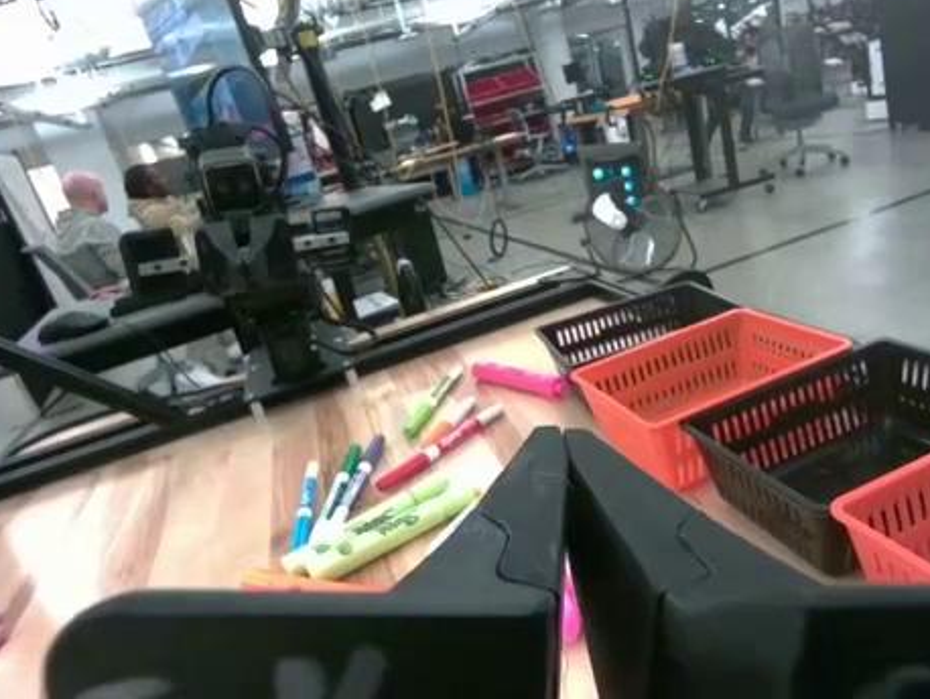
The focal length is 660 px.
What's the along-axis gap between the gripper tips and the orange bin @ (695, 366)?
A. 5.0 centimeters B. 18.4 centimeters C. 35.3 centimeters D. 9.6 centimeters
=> C
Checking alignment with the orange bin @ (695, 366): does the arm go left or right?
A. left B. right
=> B
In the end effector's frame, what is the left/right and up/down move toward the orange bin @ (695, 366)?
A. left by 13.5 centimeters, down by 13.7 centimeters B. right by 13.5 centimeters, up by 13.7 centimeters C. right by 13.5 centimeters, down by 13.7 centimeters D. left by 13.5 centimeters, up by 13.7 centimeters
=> C
